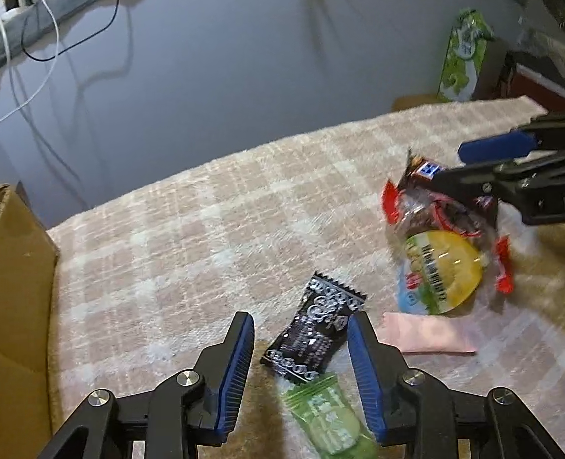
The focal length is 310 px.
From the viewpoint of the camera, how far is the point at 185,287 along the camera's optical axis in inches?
6.19

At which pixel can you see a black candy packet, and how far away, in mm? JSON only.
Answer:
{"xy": [315, 329], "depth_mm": 129}

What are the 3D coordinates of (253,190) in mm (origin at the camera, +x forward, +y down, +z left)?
(201, -26, 19)

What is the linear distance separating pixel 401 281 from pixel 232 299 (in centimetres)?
8.8

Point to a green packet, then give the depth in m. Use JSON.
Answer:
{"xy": [332, 423], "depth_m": 0.107}

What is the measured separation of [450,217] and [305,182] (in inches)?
3.84

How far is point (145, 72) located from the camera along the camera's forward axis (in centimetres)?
48.3

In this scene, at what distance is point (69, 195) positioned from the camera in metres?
0.574

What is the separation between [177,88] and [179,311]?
1.727 feet

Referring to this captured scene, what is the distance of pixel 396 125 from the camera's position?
248mm

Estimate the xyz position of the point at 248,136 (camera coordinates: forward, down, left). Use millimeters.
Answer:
(685, -217, 79)

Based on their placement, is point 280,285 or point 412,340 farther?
point 280,285

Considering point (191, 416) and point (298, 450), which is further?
point (298, 450)

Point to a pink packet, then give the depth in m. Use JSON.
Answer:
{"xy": [431, 339], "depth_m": 0.126}

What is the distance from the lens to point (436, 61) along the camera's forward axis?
71.3 centimetres

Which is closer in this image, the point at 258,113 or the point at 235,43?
the point at 235,43

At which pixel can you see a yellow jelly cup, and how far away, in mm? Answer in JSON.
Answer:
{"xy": [441, 269], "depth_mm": 131}

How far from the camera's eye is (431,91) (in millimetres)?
790

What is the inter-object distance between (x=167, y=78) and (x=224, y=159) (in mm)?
412

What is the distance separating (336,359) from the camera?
129 millimetres

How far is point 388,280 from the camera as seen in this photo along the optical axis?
15.4 cm
